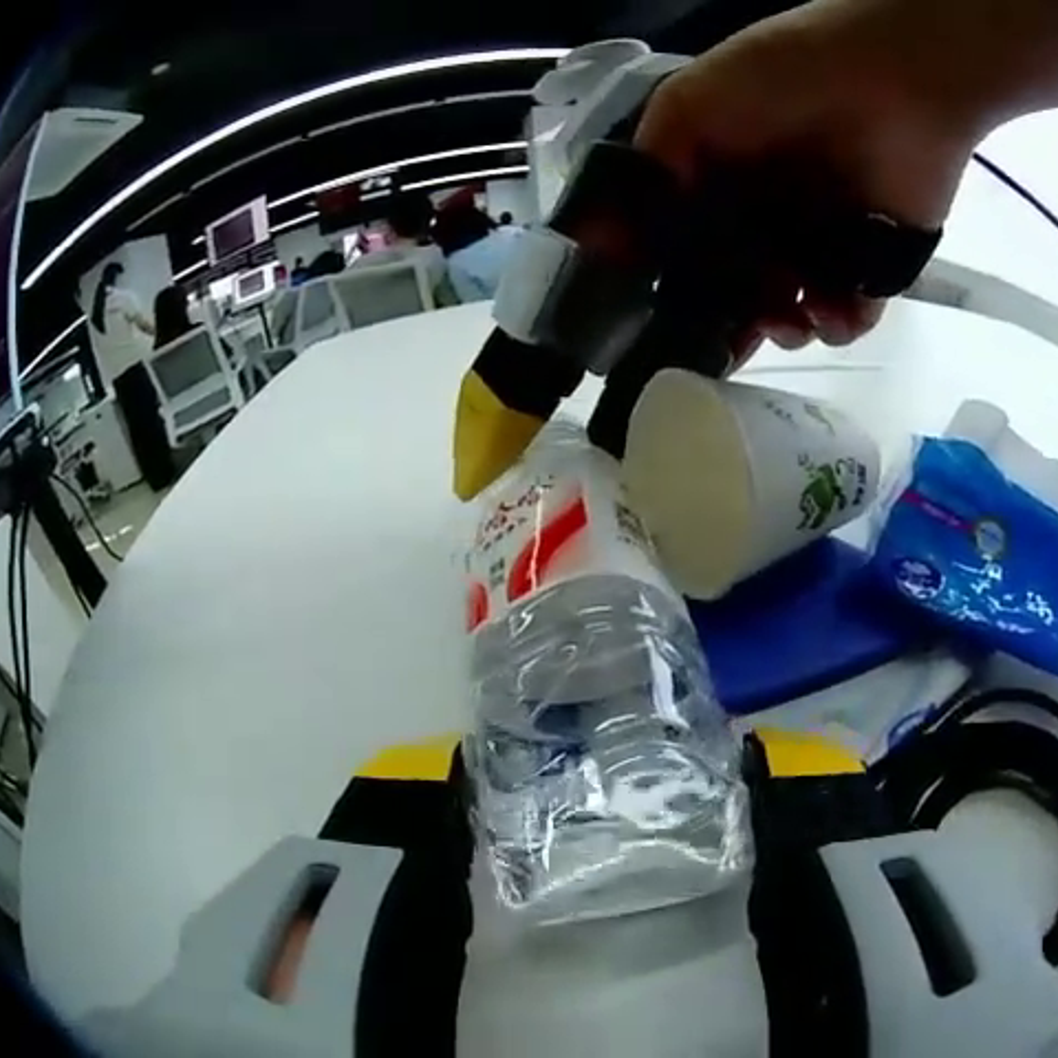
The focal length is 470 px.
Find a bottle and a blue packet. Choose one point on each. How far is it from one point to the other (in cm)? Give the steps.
Bottle: at (609, 810), depth ≈ 7.7 cm
Blue packet: at (973, 549), depth ≈ 13.5 cm
Difference in the image plane ≈ 14.9 cm
Depth difference = 13.5 - 7.7 = 5.8 cm
Distance = √(difference in the image plane² + depth difference²) = √(14.9² + 5.8²) = 16.0 cm
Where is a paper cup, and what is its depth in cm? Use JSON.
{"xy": [752, 508], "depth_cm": 12.4}
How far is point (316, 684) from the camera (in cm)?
15.2
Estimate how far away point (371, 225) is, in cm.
223.7
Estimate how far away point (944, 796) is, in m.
0.10
